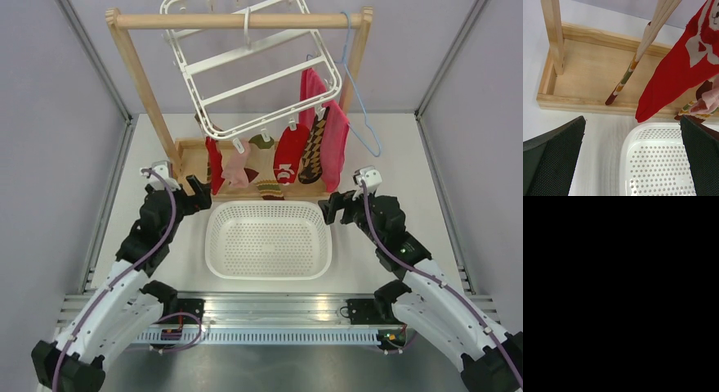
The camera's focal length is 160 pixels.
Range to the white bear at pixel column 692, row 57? The camera is 177 mm from the white bear at pixel column 692, row 57.
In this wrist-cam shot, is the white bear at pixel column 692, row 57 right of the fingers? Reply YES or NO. YES
